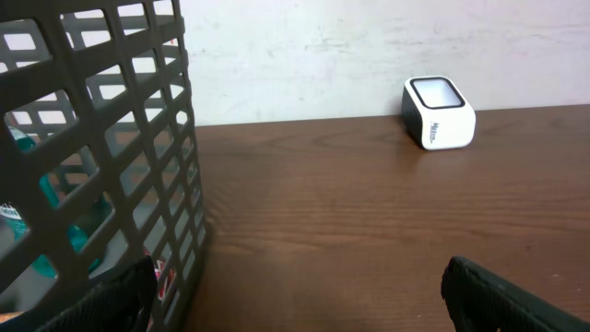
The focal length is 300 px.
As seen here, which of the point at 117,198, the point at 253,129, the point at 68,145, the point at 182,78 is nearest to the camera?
the point at 68,145

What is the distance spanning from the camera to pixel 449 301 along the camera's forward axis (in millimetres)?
94

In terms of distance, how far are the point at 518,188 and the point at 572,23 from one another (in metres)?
0.385

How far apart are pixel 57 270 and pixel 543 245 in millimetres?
393

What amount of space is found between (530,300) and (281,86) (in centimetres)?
52.8

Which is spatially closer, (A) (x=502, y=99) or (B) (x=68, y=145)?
(B) (x=68, y=145)

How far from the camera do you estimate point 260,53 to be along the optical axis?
1.728 ft

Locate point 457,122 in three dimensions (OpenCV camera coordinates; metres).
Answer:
(0.241, -0.067, 0.447)

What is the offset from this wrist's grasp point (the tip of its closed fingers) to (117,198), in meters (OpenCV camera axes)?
(-0.079, -0.019, 0.037)

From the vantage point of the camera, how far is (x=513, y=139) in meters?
0.489

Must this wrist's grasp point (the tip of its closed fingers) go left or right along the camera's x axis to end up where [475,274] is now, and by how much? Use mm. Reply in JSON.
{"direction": "right", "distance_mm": 49}

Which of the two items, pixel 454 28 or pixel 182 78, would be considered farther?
pixel 454 28

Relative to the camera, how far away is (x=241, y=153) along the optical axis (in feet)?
1.626

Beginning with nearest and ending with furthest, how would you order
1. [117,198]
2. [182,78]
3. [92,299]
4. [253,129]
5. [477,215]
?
1. [92,299]
2. [117,198]
3. [182,78]
4. [477,215]
5. [253,129]

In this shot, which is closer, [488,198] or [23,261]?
[23,261]

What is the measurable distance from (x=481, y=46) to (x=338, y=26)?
26.8cm

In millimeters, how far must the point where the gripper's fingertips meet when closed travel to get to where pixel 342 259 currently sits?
219

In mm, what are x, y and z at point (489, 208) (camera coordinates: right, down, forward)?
(228, 50, 353)

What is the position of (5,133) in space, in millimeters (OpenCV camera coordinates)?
(-79, -9, 80)

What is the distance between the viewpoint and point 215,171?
0.452 metres

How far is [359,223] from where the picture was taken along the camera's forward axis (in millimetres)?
343

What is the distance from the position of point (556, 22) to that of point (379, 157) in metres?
0.419

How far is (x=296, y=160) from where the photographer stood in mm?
466

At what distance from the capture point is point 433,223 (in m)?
0.338

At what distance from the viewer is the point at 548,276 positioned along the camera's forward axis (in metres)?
0.274

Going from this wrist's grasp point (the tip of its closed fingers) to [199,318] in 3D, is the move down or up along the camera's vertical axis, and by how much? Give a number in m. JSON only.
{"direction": "down", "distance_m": 0.096}

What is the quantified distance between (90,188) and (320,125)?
0.479m
